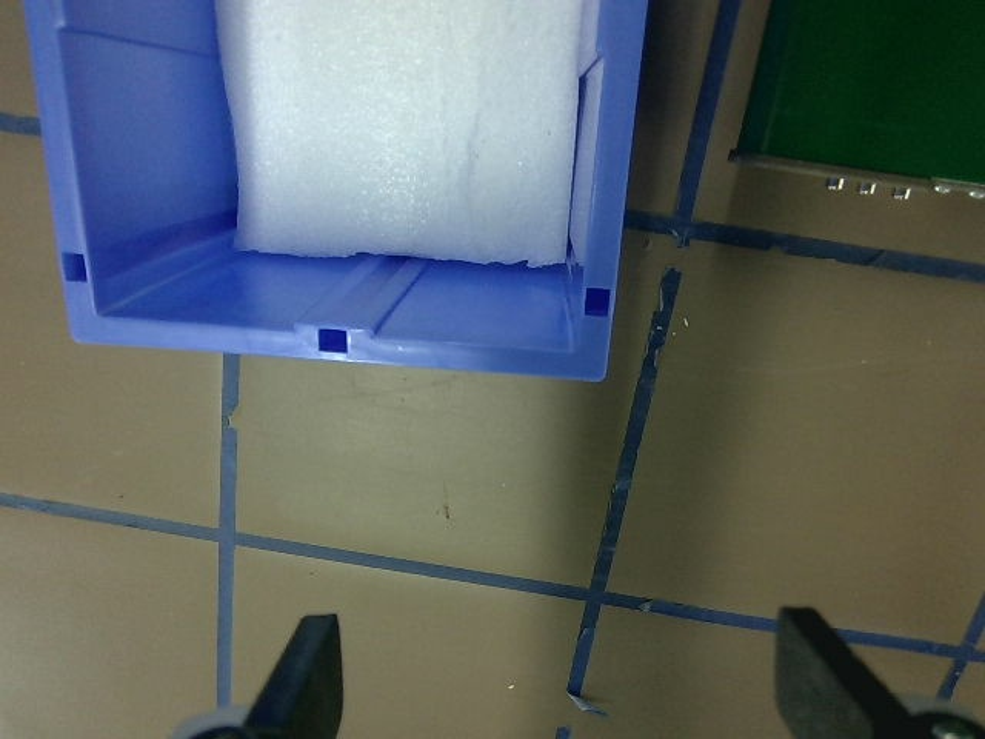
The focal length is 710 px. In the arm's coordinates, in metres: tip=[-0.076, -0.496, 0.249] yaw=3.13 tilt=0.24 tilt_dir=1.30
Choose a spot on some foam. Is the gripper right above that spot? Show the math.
Foam: pixel (405, 127)
Where the gripper would land: (547, 324)
Gap right in the picture ~ -0.069 m
Gap up in the picture ~ 0.105 m
Picture right, in the arm's axes = (cos(yaw), sin(yaw)) = (cos(3.13), sin(3.13)) = (-1.000, 0.012)
Picture up, in the arm's axes = (-sin(yaw), cos(yaw)) = (-0.012, -1.000)
Move = gap right * picture right + gap up * picture up = -0.069 * (-1.000, 0.012) + 0.105 * (-0.012, -1.000) = (0.068, -0.106) m
Target = tip + move = (-0.076, -0.496) + (0.068, -0.106) = (-0.008, -0.602) m
Distance to move = sqrt(0.068**2 + (-0.106)**2) = 0.126 m
Lined up (within 0.02 m)? 0.126 >= 0.02, so no
